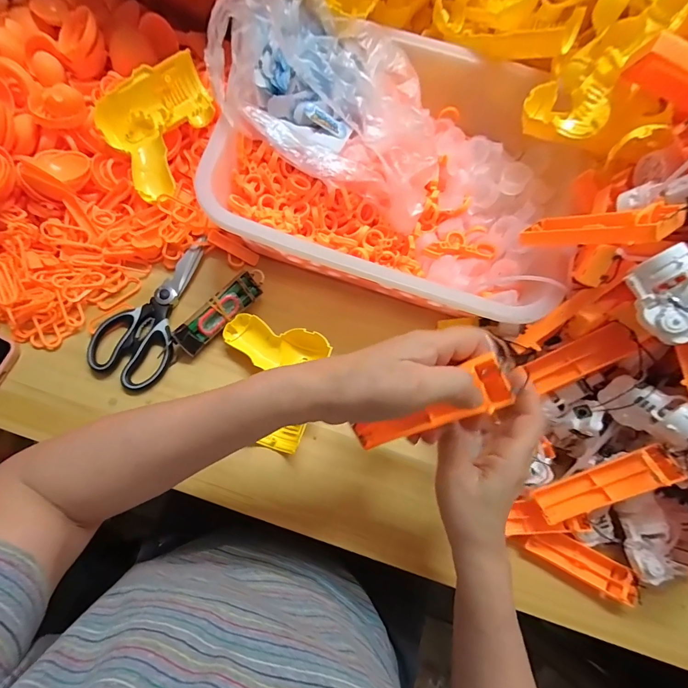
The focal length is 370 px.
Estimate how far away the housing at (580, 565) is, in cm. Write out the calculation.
Edges: (524, 537), (638, 599)
Real span across the line of sight ≈ 13.0 cm
Apparent span = sqrt((638 - 524)^2 + (599 - 537)^2) = 130 px
Distance from the camera = focal length * real span / apparent span = 370 * 13.0 / 130 = 37.0 cm
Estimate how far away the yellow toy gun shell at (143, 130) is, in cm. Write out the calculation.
Edges: (108, 92), (172, 195)
Real span across the line of sight ≈ 13.9 cm
Apparent span = sqrt((172 - 108)^2 + (195 - 92)^2) = 121 px
Distance from the camera = focal length * real span / apparent span = 370 * 13.9 / 121 = 42.5 cm
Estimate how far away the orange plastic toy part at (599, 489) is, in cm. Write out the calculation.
Edges: (538, 506), (675, 459)
Real span across the line of sight ≈ 13.2 cm
Apparent span = sqrt((675 - 538)^2 + (506 - 459)^2) = 145 px
Distance from the camera = focal length * real span / apparent span = 370 * 13.2 / 145 = 33.7 cm
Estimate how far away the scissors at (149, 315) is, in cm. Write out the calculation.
Edges: (86, 352), (204, 252)
Real span across the line of sight ≈ 17.8 cm
Apparent span = sqrt((204 - 86)^2 + (352 - 252)^2) = 155 px
Distance from the camera = focal length * real span / apparent span = 370 * 17.8 / 155 = 42.5 cm
